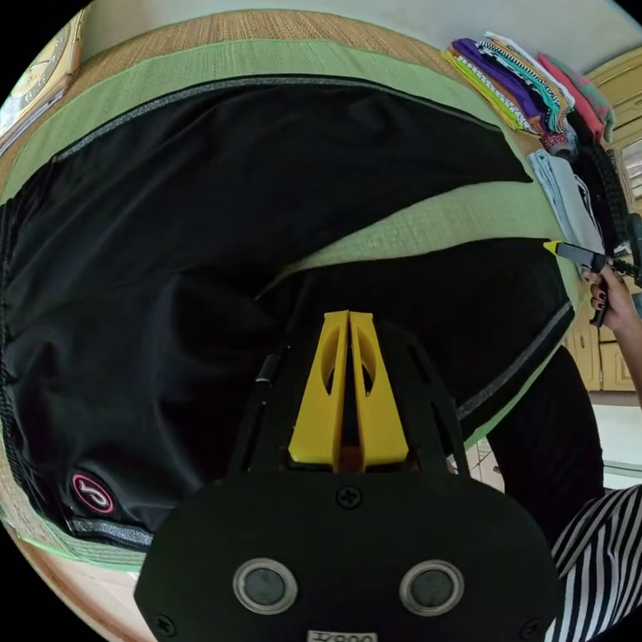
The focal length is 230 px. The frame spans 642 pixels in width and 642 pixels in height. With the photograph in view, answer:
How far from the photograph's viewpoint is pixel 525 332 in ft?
0.867

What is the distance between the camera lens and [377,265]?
0.223m

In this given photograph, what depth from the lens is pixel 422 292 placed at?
230mm

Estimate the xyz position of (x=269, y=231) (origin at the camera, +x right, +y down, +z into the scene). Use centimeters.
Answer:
(-5.0, -8.3, 20.6)

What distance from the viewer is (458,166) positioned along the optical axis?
0.287 meters

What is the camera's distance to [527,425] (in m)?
0.275

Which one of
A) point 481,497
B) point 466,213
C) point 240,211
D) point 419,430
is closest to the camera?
point 481,497

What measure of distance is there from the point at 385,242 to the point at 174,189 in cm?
22.5

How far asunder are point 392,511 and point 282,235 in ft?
0.703

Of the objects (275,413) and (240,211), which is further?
(240,211)

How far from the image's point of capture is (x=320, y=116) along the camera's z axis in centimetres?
23.0

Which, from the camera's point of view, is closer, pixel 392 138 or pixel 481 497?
pixel 481 497

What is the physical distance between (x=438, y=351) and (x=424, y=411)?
0.578ft

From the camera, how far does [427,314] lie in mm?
227

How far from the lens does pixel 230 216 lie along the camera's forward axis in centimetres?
19.8

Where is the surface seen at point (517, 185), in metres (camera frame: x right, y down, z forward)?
(0.439, -0.319, 0.350)

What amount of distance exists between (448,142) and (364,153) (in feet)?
0.655

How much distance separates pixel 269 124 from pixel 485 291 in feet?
1.124

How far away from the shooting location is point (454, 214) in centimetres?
26.9

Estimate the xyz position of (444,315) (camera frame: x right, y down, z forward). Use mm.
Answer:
(136, -7, 232)

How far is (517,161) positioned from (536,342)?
485 mm

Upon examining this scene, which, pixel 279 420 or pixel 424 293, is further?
pixel 424 293

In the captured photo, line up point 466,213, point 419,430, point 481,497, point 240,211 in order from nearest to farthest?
point 481,497 < point 419,430 < point 240,211 < point 466,213
